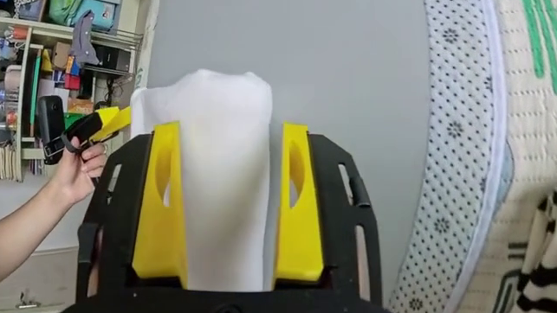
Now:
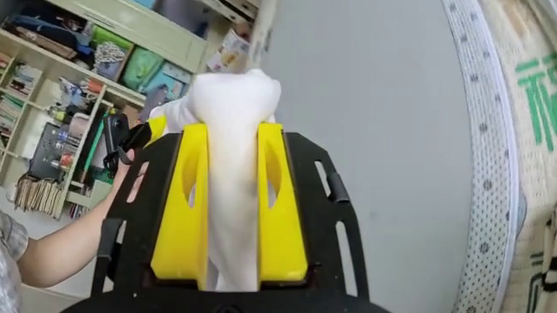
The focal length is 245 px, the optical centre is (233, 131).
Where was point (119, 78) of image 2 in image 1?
[43, 16]
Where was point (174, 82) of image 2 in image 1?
[103, 5]
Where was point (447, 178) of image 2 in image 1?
[389, 111]
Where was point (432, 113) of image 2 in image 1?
[367, 10]
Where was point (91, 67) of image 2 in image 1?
[12, 13]
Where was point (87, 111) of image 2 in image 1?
[18, 60]
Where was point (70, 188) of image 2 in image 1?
[23, 145]
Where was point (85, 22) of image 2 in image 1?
out of view
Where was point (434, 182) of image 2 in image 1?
[368, 115]
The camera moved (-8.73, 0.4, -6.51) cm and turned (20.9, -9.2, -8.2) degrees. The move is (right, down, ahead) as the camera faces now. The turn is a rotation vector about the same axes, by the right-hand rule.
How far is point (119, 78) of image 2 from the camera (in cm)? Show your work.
Same point in image 1: (43, 16)
Lens distortion: too large to triangulate
Depth ≈ 174.1 cm
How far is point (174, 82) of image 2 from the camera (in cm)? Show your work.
Same point in image 1: (103, 5)
Lens distortion: too large to triangulate
Depth ≈ 198.7 cm
